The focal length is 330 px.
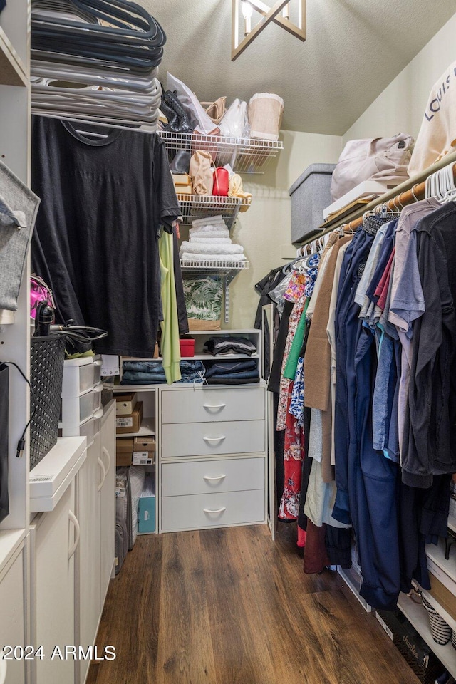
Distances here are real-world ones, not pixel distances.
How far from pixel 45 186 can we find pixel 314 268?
42.1 inches

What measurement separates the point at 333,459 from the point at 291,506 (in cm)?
58

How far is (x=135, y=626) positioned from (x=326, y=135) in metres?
3.05

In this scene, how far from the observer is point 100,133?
3.35 feet

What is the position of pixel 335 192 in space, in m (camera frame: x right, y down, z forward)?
(0.58, -0.81, 1.79)

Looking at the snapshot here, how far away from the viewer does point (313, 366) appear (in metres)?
1.29

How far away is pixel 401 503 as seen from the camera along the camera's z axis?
1.05 metres

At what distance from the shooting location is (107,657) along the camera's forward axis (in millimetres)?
1218

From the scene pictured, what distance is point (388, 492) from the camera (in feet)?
3.36

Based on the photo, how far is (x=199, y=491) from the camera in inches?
77.6

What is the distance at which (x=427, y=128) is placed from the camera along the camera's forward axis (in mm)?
1195

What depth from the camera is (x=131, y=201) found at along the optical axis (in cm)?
102

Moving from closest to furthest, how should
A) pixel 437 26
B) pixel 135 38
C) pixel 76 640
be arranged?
1. pixel 135 38
2. pixel 76 640
3. pixel 437 26

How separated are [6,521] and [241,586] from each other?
1360 millimetres

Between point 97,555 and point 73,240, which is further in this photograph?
point 97,555

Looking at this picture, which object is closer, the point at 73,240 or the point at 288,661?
the point at 73,240

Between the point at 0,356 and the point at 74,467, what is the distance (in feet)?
1.18

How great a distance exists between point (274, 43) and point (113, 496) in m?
2.32

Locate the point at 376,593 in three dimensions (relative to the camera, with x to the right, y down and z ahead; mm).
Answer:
(475, 806, 1059)

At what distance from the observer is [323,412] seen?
49.9 inches

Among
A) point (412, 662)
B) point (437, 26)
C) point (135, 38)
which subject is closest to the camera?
point (135, 38)

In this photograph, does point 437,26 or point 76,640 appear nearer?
point 76,640

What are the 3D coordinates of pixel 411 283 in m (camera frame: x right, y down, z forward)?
(0.50, -0.16, 0.90)
